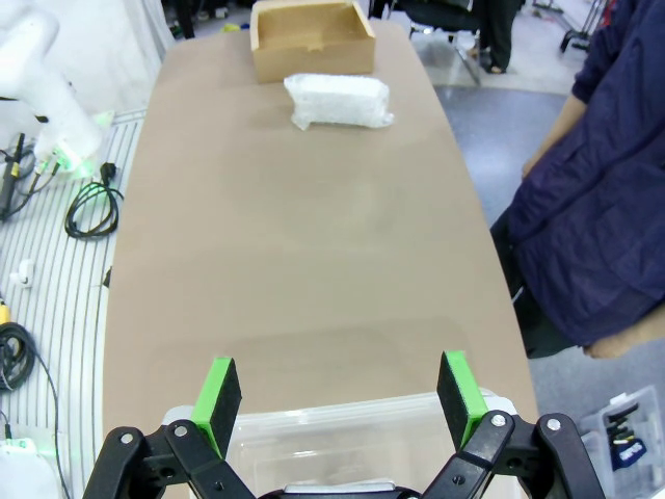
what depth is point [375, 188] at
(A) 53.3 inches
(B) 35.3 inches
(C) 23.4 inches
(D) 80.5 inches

(C) 23.4 inches

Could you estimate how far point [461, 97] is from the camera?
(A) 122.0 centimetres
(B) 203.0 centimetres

(B) 203.0 centimetres

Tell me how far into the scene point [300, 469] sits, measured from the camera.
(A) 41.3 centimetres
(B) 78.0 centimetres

(A) 41.3 centimetres

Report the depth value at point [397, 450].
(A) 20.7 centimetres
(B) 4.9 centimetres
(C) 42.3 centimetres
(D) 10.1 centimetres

(C) 42.3 centimetres

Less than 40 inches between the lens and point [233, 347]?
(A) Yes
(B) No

(A) Yes

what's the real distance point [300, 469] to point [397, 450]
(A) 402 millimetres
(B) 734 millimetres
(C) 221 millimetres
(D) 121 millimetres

(D) 121 millimetres

